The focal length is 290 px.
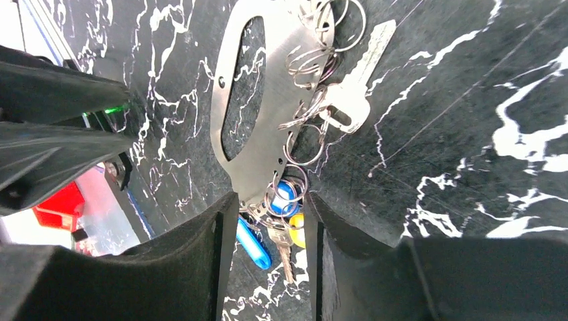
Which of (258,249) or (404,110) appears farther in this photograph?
(258,249)

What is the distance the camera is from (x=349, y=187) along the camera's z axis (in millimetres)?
156

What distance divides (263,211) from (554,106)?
0.16 metres

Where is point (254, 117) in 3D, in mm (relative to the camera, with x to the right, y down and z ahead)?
(-20, -30, 190)

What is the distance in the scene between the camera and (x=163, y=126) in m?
0.28

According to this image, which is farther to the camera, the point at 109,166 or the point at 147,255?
the point at 109,166

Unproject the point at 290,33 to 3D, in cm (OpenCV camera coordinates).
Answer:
(0.3, -6.9, 15.2)

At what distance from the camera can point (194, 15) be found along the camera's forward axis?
20.0 cm

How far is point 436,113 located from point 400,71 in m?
0.02

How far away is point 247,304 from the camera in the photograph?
0.884 feet

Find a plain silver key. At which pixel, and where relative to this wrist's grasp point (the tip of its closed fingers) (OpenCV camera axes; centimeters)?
[351, 100], offset (4.1, -4.8, -0.9)

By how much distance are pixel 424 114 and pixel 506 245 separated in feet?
0.32

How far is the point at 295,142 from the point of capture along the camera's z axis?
0.567 feet

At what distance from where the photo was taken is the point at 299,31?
148 millimetres

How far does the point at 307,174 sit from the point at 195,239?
99 mm

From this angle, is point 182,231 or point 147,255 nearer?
point 147,255

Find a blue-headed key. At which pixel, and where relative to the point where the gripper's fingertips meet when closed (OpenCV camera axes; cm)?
(285, 192), offset (0.8, 0.1, 3.8)

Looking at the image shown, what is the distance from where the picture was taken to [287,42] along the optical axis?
155mm

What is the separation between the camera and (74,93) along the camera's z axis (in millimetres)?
182
